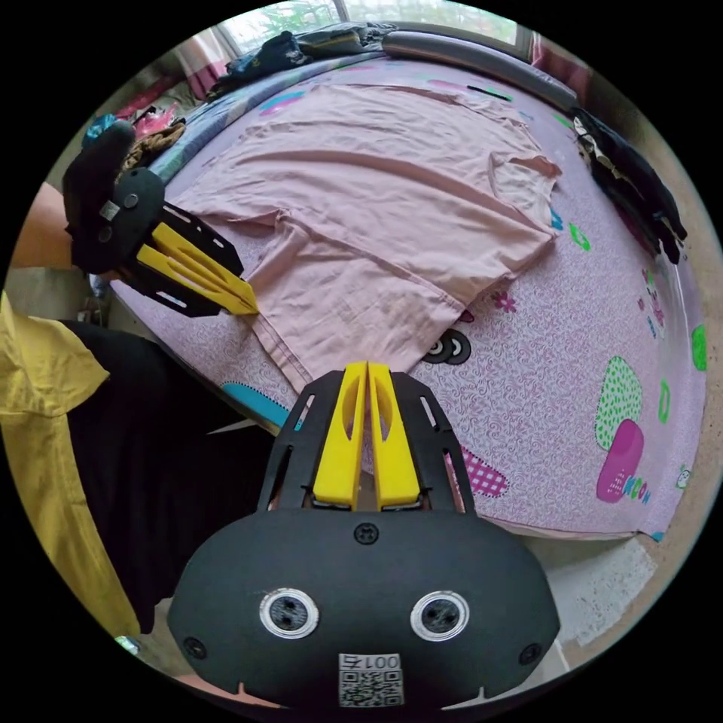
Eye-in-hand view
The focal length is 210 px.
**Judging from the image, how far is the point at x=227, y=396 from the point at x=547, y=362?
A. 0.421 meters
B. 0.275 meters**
A

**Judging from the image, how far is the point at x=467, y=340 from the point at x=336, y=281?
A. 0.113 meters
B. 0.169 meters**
B

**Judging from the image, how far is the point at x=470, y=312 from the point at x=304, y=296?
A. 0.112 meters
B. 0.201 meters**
B

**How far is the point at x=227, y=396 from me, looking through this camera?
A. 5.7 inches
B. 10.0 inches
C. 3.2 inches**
B

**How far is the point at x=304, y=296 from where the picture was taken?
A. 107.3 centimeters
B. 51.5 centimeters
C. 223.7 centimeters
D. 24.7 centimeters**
D

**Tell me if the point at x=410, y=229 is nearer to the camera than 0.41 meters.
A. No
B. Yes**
B

